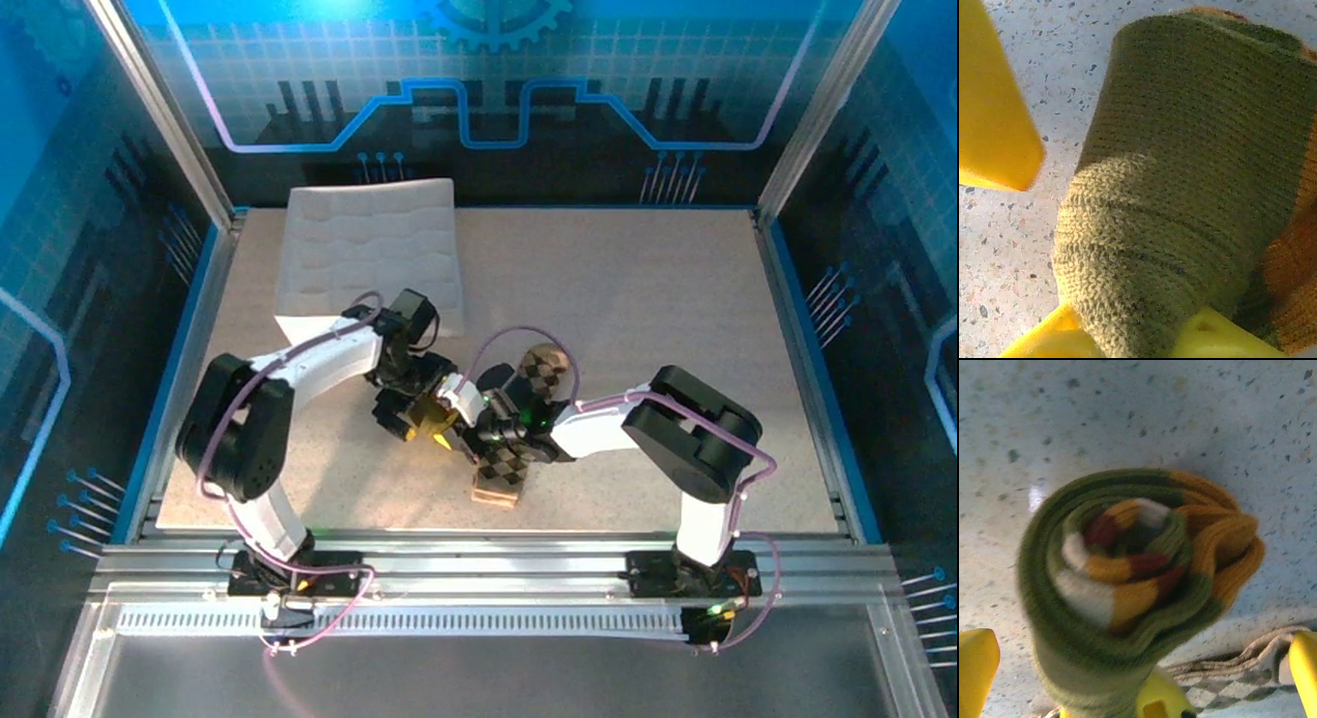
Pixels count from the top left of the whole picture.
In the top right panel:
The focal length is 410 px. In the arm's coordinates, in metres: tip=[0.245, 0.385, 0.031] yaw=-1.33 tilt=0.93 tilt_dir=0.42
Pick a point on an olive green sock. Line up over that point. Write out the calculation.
Olive green sock: at (1220, 137)
Where the gripper would land: (1143, 333)
Gap right in the image ~ 0.022 m
Gap up in the image ~ 0.036 m
Image right, in the arm's axes = (cos(yaw), sin(yaw)) = (cos(-1.33), sin(-1.33)) = (0.238, -0.971)
Image up, in the arm's axes = (-sin(yaw), cos(yaw)) = (0.971, 0.238)
Move = gap right * image right + gap up * image up = 0.022 * (0.238, -0.971) + 0.036 * (0.971, 0.238) = (0.040, -0.013) m
Goal = tip + move = (0.245, 0.385) + (0.040, -0.013) = (0.285, 0.372) m
Length of the move = sqrt(0.040**2 + (-0.013)**2) = 0.042 m
Already lined up (within 0.02 m)? 0.042 >= 0.02, so no
